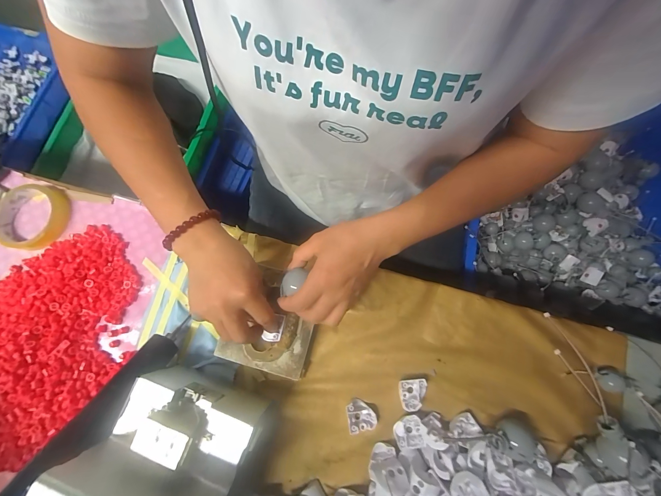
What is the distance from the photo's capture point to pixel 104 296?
36.1cm

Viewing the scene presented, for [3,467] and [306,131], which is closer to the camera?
[306,131]

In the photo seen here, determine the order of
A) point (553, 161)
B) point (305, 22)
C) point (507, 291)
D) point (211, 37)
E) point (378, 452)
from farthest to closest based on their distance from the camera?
point (507, 291), point (378, 452), point (553, 161), point (211, 37), point (305, 22)

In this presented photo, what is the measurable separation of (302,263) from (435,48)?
0.693ft

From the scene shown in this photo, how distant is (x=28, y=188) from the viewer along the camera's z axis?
1.287 ft

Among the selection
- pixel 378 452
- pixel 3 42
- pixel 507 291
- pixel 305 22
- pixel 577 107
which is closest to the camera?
pixel 305 22

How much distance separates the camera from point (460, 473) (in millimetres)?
285

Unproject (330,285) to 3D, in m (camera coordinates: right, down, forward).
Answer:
(0.000, 0.036, 0.265)

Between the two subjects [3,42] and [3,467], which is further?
[3,42]

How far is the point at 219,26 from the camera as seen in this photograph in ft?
0.580

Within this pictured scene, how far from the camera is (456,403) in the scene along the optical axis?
32.9 centimetres

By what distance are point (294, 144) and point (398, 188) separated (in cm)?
15.0

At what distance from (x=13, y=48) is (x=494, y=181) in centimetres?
155.4

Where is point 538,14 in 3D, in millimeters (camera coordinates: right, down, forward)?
(106, -119, 142)

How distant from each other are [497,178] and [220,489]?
376mm

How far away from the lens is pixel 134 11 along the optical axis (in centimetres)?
20.6

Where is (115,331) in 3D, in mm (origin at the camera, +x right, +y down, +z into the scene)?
(-274, 106, 358)

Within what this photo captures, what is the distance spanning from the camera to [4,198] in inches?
15.50

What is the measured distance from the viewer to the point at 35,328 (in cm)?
34.5

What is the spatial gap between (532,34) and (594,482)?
1.293 ft

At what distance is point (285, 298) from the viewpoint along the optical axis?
28.0cm

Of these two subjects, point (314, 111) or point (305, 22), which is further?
point (314, 111)

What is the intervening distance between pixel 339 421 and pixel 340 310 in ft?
0.482
